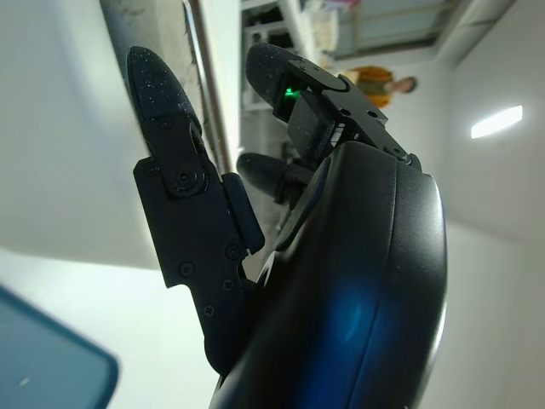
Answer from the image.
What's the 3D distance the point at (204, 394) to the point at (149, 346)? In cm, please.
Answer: 24.9cm.
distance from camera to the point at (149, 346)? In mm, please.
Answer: 352mm.
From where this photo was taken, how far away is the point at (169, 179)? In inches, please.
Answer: 2.9in.
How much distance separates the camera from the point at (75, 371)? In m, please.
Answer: 0.250m.
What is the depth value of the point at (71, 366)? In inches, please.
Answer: 9.7in.
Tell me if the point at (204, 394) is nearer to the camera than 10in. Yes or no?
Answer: No.
